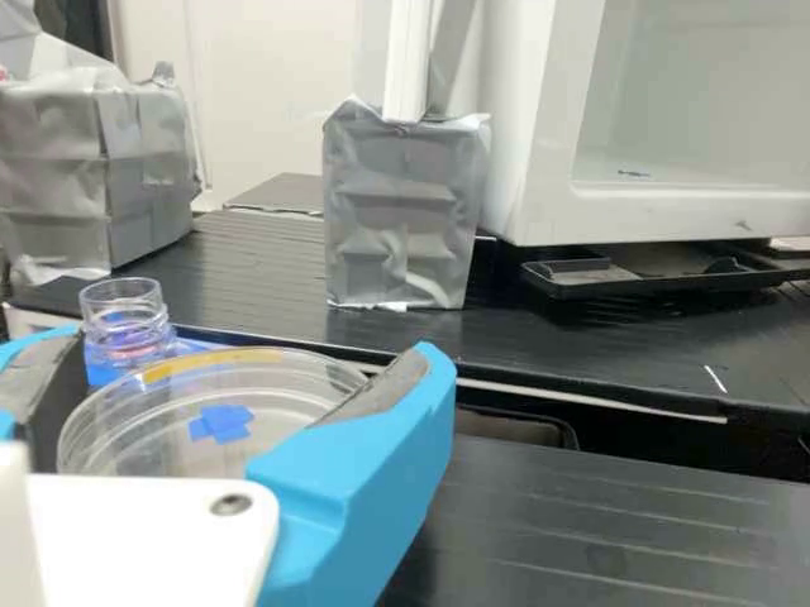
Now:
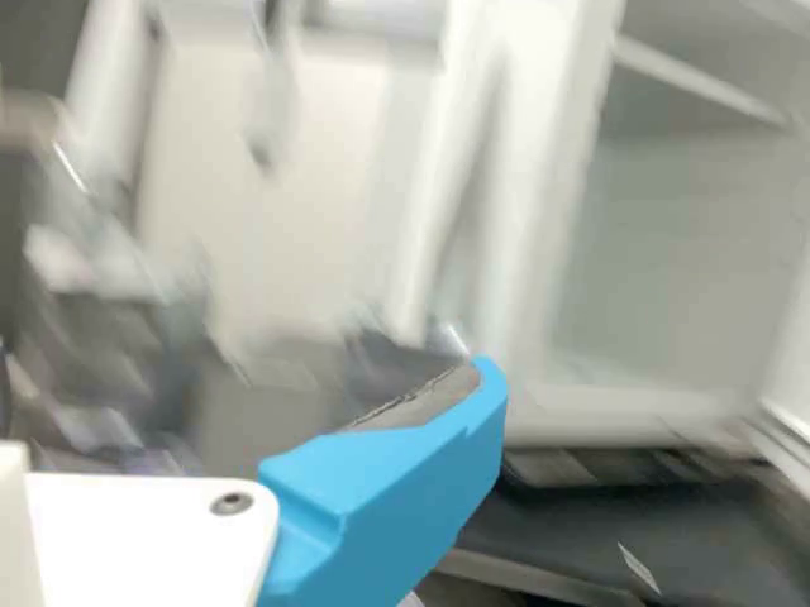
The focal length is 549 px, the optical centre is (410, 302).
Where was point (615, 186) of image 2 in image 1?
out of view
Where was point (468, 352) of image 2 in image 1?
[483, 132]
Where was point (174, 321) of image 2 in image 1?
[115, 123]
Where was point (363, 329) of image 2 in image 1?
[345, 108]
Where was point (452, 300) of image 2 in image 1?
[463, 82]
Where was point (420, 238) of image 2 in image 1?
out of view
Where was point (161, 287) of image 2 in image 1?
[90, 77]
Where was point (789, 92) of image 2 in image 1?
out of view
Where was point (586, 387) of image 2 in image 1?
[632, 184]
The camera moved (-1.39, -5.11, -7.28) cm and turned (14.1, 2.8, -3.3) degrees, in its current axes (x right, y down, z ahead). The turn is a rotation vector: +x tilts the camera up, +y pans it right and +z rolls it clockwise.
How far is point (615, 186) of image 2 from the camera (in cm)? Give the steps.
Match in image 1: out of view, so can't triangulate
Estimated depth: about 71.3 cm
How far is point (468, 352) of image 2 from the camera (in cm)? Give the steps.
Match in image 1: (483, 132)
Lens distortion: small
With the camera's turn undone = (483, 132) rotated by (-14.1, -2.8, 3.3) degrees = (459, 276)
Disparity in y = 276 - 352 = -76 px
Pixels from centre = 276 - 302 = -26 px
Depth = (focal length * move down - pixels from centre * move ahead) / disparity = (549 * (-5.11) - (-26) * (-7.28)) / (-76) = (-2805.39 - 189.28) / (-76) = -2994.67 / (-76) = 39.4 cm
